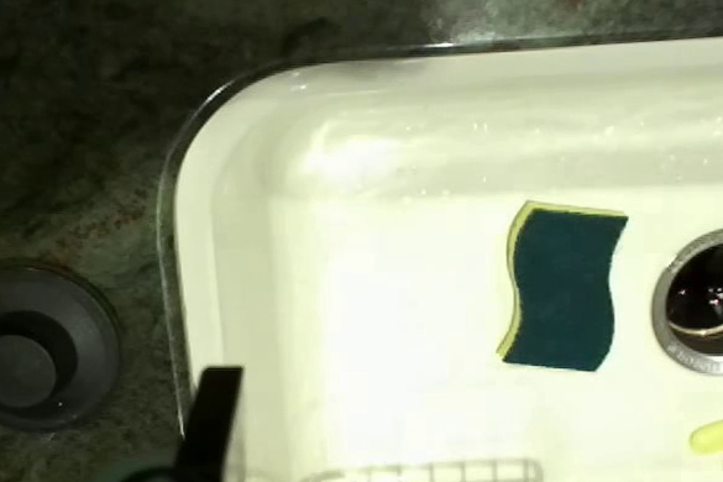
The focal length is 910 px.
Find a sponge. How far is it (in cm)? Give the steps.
Position in the image: (562, 236)
Endpoints: (551, 368), (570, 207)
Size in pixels = √((570 - 551)² + (368 - 207)²) = 162 px
True size ≈ 12.1 cm
Distance from the camera = focal length × true size / size in pixels = 910 × 12.1 / 162 = 68.0 cm
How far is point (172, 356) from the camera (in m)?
0.432
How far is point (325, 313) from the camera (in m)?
0.647
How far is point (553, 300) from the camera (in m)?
0.650
